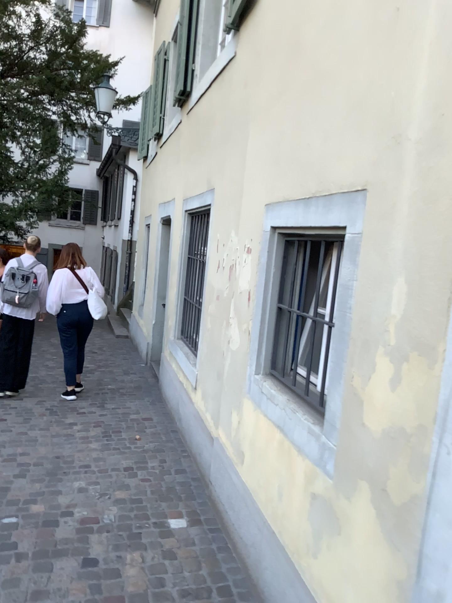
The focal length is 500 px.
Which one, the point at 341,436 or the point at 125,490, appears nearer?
the point at 341,436

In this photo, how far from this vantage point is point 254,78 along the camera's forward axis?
3031 millimetres

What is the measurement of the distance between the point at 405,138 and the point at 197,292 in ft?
10.5

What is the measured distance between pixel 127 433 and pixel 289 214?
280cm

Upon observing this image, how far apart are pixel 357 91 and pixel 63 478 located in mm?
3008

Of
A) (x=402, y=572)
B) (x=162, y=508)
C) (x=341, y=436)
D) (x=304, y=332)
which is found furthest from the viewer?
(x=162, y=508)

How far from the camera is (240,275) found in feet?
10.3

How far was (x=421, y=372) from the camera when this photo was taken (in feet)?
4.31

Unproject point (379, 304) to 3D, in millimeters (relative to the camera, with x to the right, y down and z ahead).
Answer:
(480, 28, 1555)

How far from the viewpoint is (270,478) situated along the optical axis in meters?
2.31

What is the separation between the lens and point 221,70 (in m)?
3.90

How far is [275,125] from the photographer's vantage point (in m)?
2.60

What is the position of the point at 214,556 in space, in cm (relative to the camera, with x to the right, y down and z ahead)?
(-6, 137, 262)

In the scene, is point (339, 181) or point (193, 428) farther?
point (193, 428)

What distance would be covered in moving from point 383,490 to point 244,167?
85.1 inches

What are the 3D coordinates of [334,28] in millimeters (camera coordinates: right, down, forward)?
(431, -1053, 1969)

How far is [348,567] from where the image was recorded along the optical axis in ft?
5.23

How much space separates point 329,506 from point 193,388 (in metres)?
2.56

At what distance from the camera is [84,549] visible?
2596mm

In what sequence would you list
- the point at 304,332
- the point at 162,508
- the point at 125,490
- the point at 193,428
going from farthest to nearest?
the point at 193,428 → the point at 125,490 → the point at 162,508 → the point at 304,332

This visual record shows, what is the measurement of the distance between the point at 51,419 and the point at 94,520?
6.30ft

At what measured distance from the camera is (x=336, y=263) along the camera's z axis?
2.00m

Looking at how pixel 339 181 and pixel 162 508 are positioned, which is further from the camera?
pixel 162 508
